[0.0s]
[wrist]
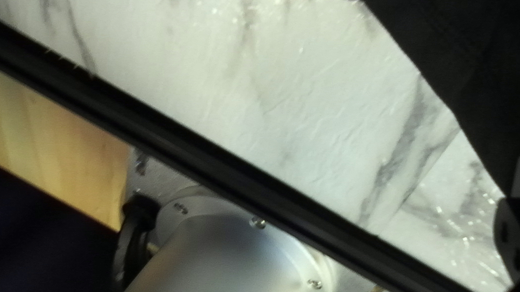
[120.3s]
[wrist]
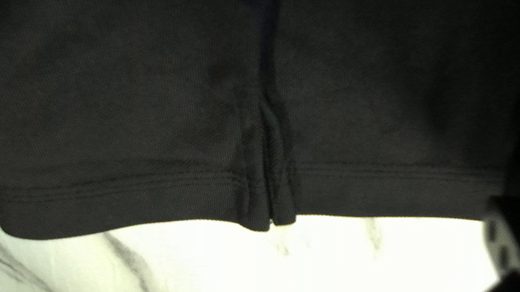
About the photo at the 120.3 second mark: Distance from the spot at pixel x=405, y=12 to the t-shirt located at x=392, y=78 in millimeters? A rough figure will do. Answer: That's roughly 19 mm.
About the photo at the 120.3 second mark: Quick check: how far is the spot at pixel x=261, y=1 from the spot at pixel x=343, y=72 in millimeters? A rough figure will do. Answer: My estimate is 30 mm.
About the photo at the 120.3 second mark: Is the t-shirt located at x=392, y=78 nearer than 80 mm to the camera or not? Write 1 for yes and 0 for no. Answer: 0
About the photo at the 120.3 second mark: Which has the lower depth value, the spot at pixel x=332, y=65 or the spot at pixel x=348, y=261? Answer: the spot at pixel x=332, y=65
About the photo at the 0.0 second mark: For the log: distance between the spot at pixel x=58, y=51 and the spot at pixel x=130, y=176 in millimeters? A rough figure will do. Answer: I get 89 mm.
